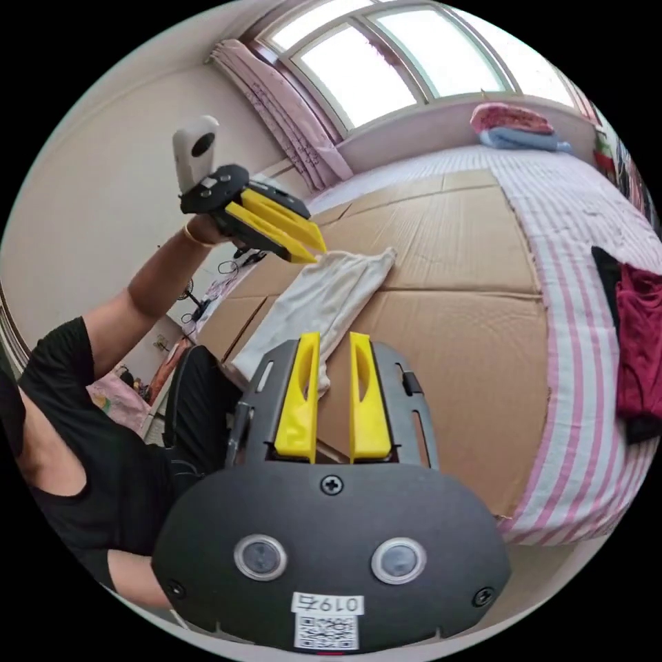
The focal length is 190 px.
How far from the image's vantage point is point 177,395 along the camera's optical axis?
1.006 m

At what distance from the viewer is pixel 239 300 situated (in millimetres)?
1477

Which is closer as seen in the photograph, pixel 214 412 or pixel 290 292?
pixel 290 292

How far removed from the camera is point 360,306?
608 millimetres

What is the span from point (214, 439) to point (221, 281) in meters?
2.228

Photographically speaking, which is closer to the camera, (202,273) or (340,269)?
(340,269)

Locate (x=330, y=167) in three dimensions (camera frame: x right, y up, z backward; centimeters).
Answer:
(-2.7, 342.6, -309.4)

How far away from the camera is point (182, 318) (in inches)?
86.50

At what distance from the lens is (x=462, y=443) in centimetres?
28.5

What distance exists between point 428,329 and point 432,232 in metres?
0.515

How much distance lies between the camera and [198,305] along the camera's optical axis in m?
2.150

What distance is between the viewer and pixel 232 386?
4.210 ft

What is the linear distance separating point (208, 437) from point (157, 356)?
2358mm

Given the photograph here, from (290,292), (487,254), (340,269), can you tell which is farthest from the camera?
(290,292)

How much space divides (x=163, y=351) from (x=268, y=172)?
3802 millimetres

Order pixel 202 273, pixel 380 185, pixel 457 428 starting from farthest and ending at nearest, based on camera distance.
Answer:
1. pixel 202 273
2. pixel 380 185
3. pixel 457 428

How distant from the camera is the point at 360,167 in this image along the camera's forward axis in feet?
9.602

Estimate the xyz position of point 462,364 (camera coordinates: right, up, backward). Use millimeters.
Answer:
(286, -62, -367)

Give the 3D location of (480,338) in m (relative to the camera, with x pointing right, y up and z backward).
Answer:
(0.341, -0.005, -0.368)

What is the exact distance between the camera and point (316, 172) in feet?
10.541

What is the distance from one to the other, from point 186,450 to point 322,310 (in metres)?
1.203

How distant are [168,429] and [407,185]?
2549 millimetres

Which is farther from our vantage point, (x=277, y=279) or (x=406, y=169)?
(x=406, y=169)
